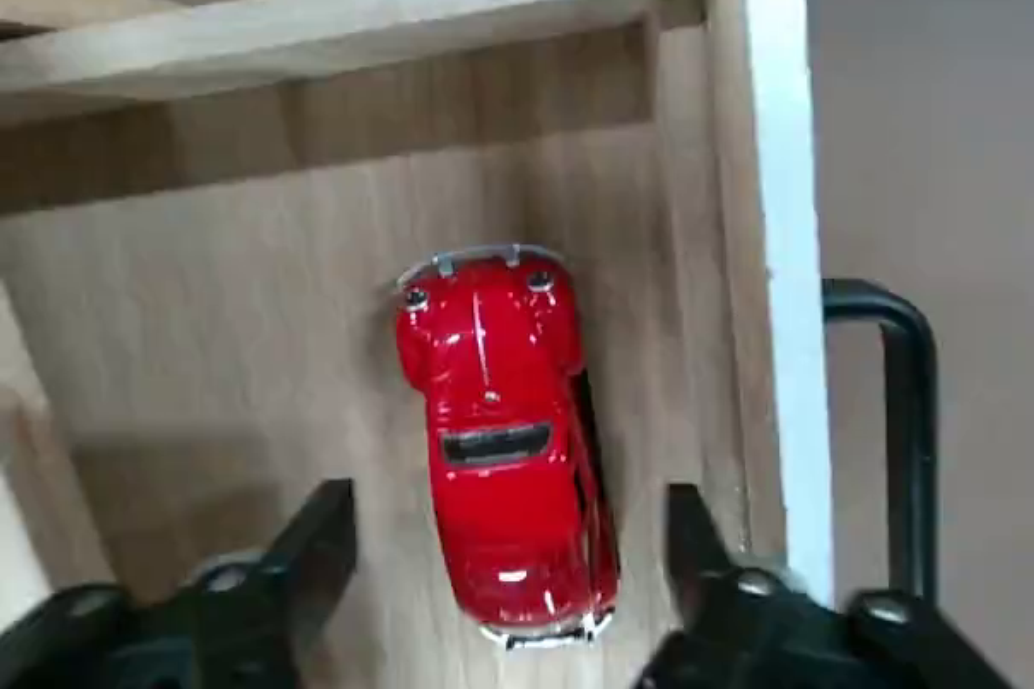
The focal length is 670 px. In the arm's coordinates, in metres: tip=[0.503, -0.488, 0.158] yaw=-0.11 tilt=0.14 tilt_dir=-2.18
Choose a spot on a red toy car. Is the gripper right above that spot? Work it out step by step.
Red toy car: at (505, 459)
Where the gripper would land: (514, 503)
Error right in the picture ≈ -0.001 m
Error up in the picture ≈ 0.013 m
Picture right, in the arm's axes = (cos(yaw), sin(yaw)) = (cos(-0.11), sin(-0.11)) = (0.994, -0.110)
Picture up, in the arm's axes = (-sin(yaw), cos(yaw)) = (0.110, 0.994)
Move = error right × picture right + error up × picture up = -0.001 × (0.994, -0.110) + 0.013 × (0.110, 0.994) = (0.000, 0.013) m
Goal = tip + move = (0.503, -0.488) + (0.000, 0.013) = (0.503, -0.475) m
Distance to move = √(0.000² + 0.013²) = 0.013 m
Lined up (within 0.02 m)? 0.013 < 0.02, so yes
